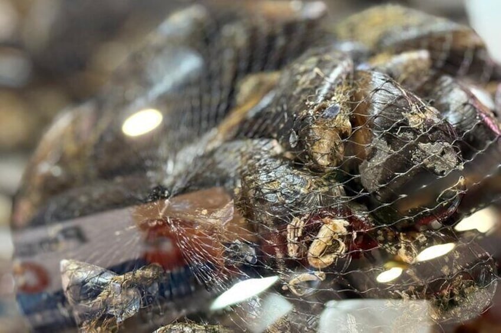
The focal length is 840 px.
Query: How far away from the viewer does the mussel shell located at (x=402, y=154) sit? (in inches)
Result: 10.6 inches
Query: Could you estimate how far the surface at (x=303, y=114) is from the camera? (in inches)
Result: 11.4 inches
Query: How far apart, point to point, are the surface at (x=405, y=141) and the mussel shell located at (x=402, y=154)? (in inches)
Result: 0.2 inches
Query: Work out how far the surface at (x=405, y=141) is from the camera's viewpoint. (in inches)
Result: 10.6 inches
Query: Depth estimate for the surface at (x=221, y=177), please. (in inches)
Result: 12.2 inches
Query: camera to the surface at (x=415, y=122) distance pls
(in inches)
Result: 10.6 inches
